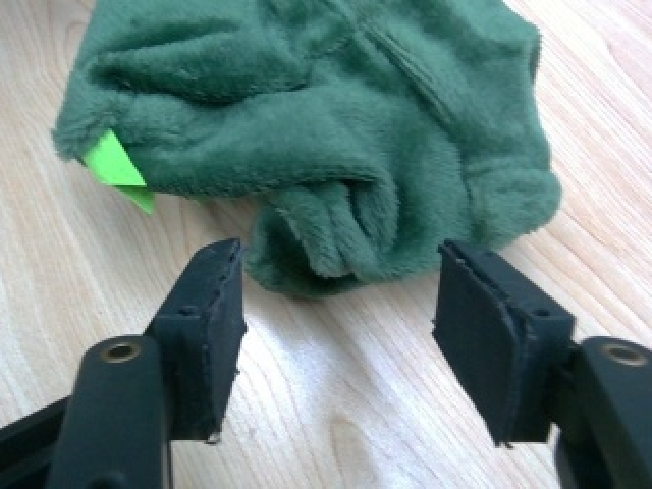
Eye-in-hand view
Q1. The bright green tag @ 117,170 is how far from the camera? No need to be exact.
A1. About 11 cm.

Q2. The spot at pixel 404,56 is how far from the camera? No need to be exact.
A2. About 13 cm.

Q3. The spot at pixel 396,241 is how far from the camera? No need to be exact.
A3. About 12 cm.

